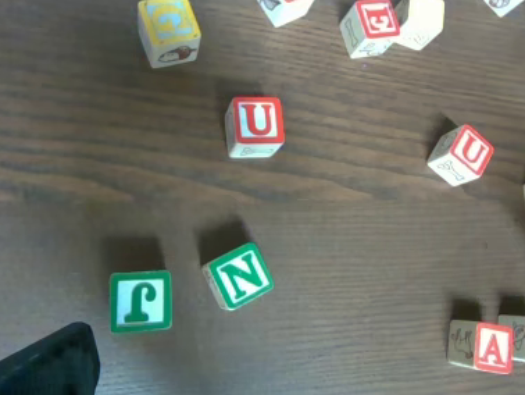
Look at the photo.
Query: In 3D, how far are the fingertips from the cube at (167, 21)?
Result: 9.3 inches
Query: Looking at the fingertips, which is closer: the green block at (239, 274) or the red-edged block at (495, 335)?
Result: the green block
